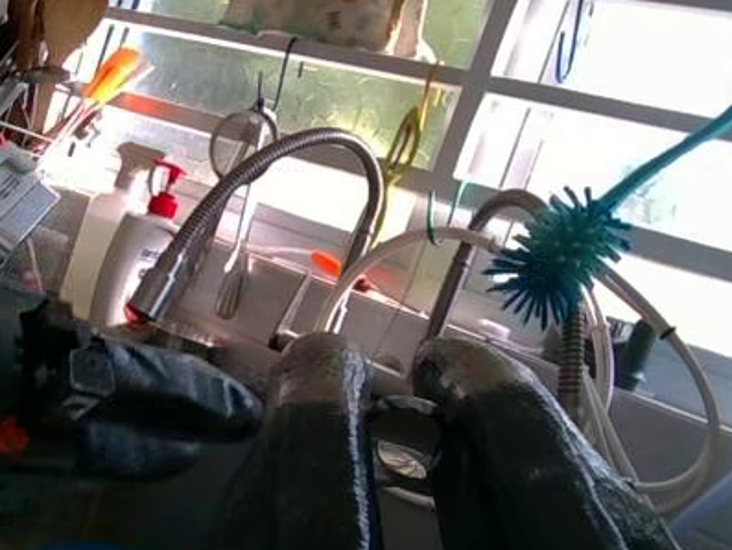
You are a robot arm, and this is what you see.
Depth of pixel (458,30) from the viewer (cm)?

It's roughly 74.0 cm from the lens.

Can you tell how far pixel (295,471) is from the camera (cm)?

6.5 cm from the camera.

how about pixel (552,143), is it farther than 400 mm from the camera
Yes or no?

yes

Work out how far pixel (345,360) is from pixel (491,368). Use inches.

They're about 0.7 in apart.

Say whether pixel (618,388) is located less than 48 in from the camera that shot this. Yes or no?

yes

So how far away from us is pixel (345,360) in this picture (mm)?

That's 86 mm.

